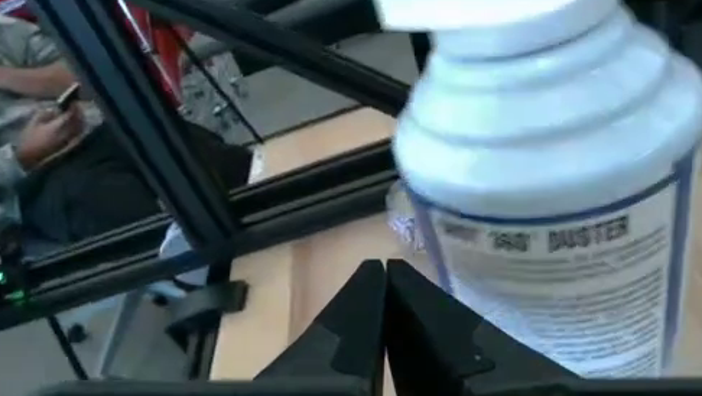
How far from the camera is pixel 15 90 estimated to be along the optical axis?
1203mm

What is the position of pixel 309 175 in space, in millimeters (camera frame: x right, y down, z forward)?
(-35, -19, 399)

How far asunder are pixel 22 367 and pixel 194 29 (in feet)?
5.773

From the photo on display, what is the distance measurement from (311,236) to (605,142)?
281mm

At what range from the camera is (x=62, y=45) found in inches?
10.91

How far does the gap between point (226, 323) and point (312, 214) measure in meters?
0.100

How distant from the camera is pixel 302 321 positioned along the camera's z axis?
293 millimetres

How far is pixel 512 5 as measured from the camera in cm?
9.7

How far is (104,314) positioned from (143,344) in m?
0.283

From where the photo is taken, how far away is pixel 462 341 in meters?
0.067

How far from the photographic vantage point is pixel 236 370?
27.9 centimetres

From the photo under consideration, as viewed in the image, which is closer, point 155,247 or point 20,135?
point 155,247

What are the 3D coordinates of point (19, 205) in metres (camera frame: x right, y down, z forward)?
(-0.826, 0.020, 1.146)

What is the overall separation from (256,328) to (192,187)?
0.109 m

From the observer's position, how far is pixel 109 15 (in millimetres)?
269

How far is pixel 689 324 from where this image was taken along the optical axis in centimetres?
21.2

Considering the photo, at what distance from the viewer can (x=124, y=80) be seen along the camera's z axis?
11.26 inches

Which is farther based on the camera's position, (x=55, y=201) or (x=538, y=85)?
(x=55, y=201)

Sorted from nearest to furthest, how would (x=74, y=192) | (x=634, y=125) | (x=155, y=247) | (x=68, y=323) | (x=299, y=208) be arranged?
(x=634, y=125) → (x=299, y=208) → (x=155, y=247) → (x=74, y=192) → (x=68, y=323)

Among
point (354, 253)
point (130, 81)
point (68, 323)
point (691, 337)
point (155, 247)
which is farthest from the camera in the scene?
point (68, 323)

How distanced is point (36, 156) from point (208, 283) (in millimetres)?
1015

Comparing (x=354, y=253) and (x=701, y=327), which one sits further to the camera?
(x=354, y=253)

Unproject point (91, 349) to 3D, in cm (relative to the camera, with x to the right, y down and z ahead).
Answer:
(-83.2, 48.4, 147.5)
